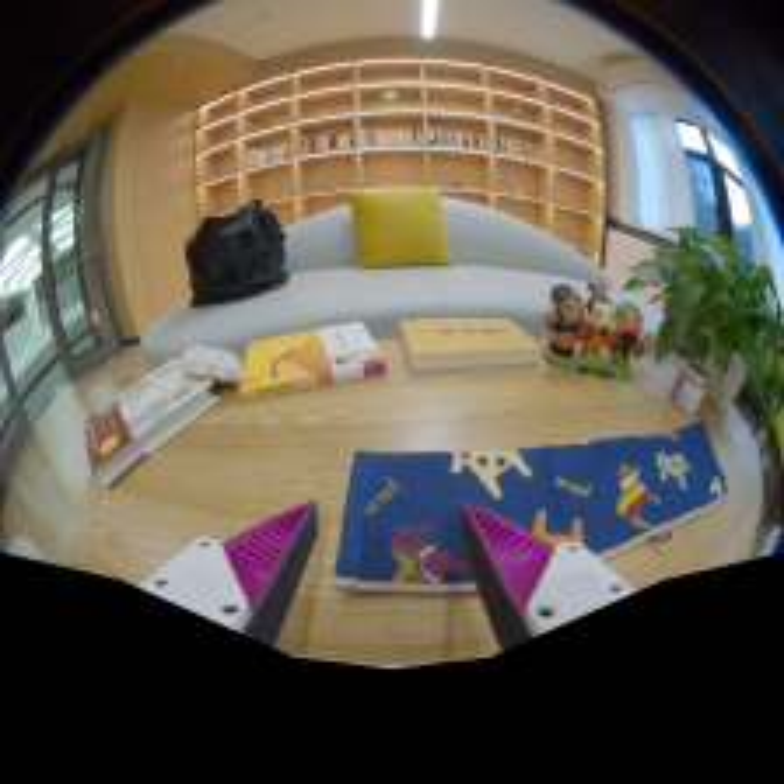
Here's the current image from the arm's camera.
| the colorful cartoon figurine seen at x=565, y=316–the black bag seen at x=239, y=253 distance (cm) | 93.0 |
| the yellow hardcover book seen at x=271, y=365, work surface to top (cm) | 1.9 |
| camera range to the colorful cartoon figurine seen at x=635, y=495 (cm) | 22.1 |
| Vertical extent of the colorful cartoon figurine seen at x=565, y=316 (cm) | 11.3 |
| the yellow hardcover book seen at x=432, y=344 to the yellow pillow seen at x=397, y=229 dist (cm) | 91.0 |
